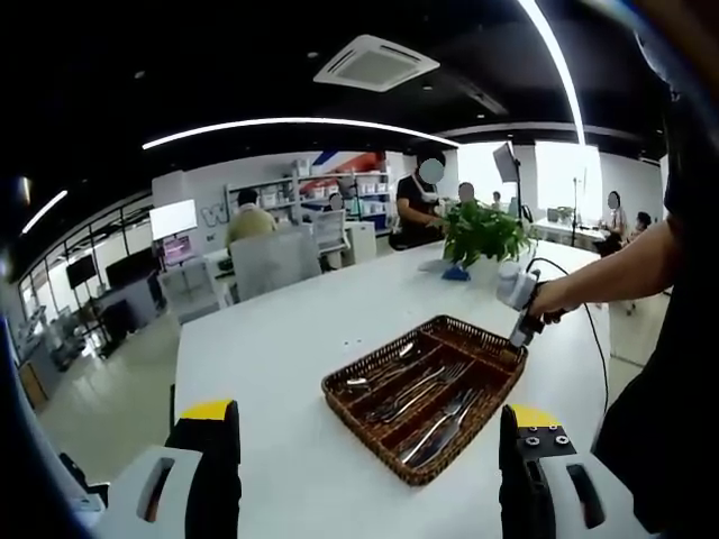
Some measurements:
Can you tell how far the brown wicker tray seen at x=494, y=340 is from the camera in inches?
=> 18.6 inches, roughly.
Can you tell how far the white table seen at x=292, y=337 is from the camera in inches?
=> 25.1 inches, roughly.
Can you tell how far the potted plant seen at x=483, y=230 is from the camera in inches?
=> 28.9 inches, roughly.
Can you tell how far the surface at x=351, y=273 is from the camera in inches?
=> 44.6 inches, roughly.
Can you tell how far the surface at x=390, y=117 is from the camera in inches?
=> 145.3 inches, roughly.
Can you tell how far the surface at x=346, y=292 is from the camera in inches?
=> 36.0 inches, roughly.
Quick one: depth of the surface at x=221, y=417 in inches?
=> I'd say 3.0 inches.
